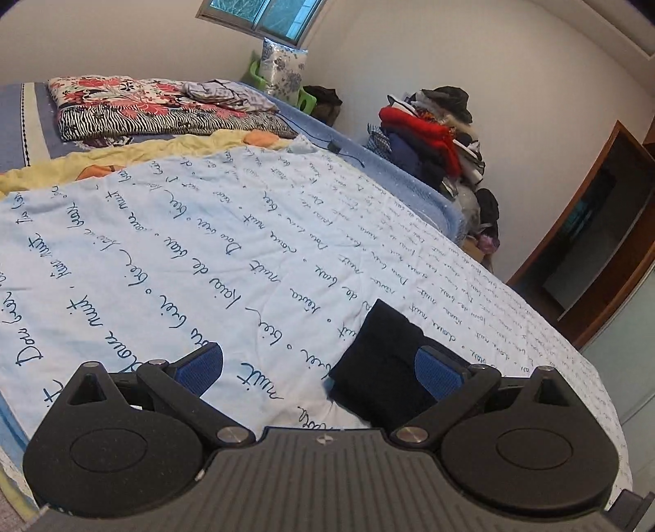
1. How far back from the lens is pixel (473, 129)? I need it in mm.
~2004 millimeters
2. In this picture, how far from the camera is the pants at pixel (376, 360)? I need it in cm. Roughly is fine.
~31 centimeters
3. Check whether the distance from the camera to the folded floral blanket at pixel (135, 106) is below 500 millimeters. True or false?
false
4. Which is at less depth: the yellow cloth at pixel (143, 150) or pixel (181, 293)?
pixel (181, 293)
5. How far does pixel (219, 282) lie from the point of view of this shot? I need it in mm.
~307 millimeters
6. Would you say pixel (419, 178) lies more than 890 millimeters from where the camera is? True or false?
true
